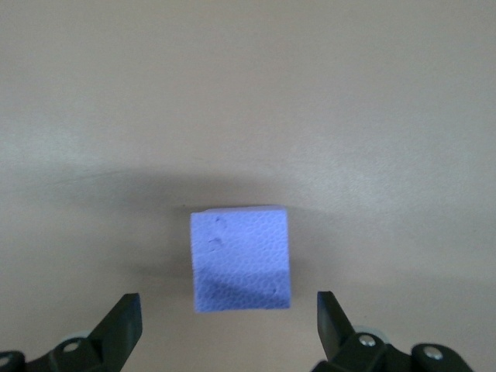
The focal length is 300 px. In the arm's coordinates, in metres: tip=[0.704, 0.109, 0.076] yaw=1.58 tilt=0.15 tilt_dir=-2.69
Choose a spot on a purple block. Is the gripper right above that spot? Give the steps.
Purple block: pixel (240, 253)
Spot straight below the gripper: (233, 286)
Gap right in the image: about 0.005 m
Gap up in the image: about 0.020 m
Image right, in the arm's axes = (cos(yaw), sin(yaw)) = (cos(1.58), sin(1.58)) = (-0.009, 1.000)
Image up, in the arm's axes = (-sin(yaw), cos(yaw)) = (-1.000, -0.009)
Move = gap right * image right + gap up * image up = 0.005 * (-0.009, 1.000) + 0.020 * (-1.000, -0.009) = (-0.020, 0.005) m
Target = tip + move = (0.704, 0.109) + (-0.020, 0.005) = (0.684, 0.114) m
Distance to move = sqrt((-0.020)^2 + 0.005^2) = 0.021 m
Lined up (within 0.02 m)? 0.021 >= 0.02, so no
